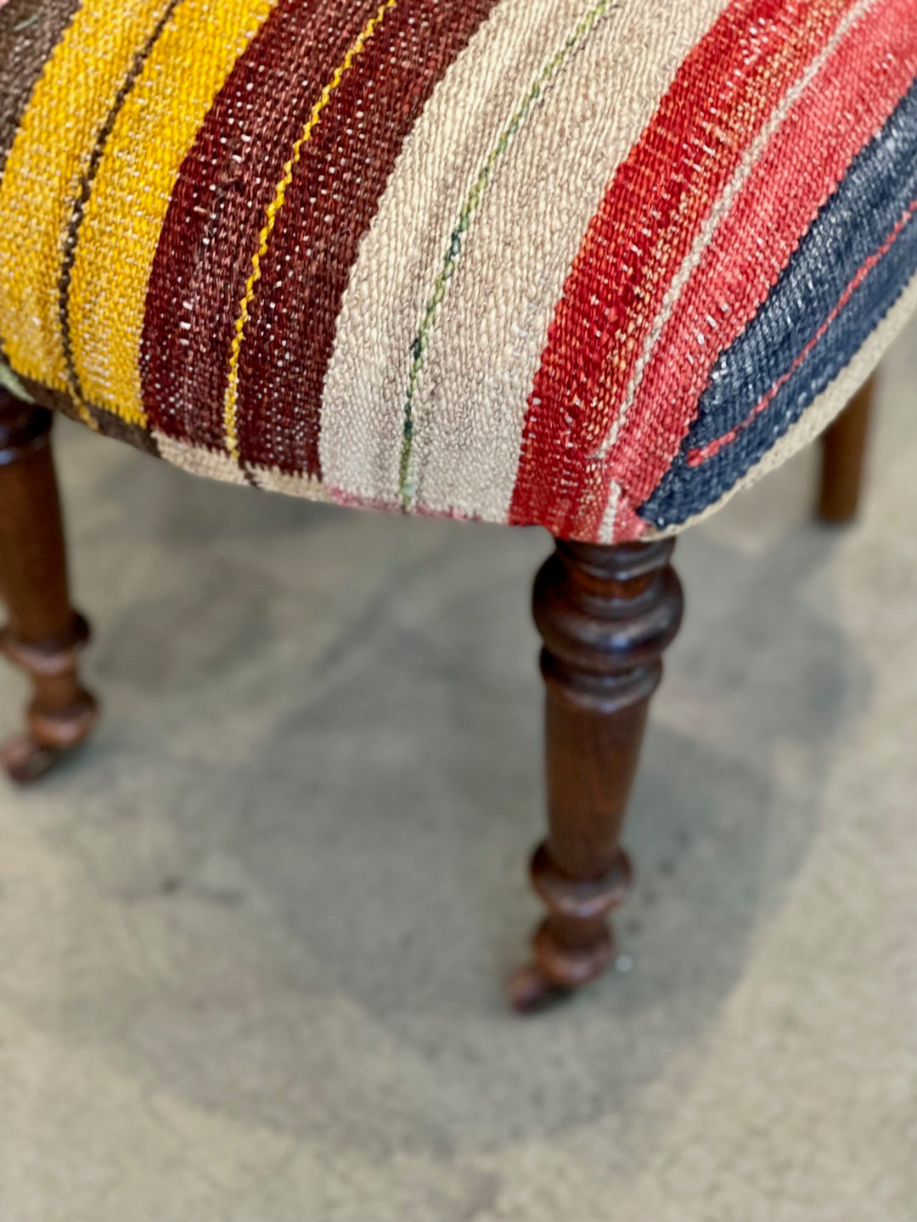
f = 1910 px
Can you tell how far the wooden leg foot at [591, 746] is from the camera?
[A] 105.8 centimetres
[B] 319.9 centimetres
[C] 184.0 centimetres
[A] 105.8 centimetres
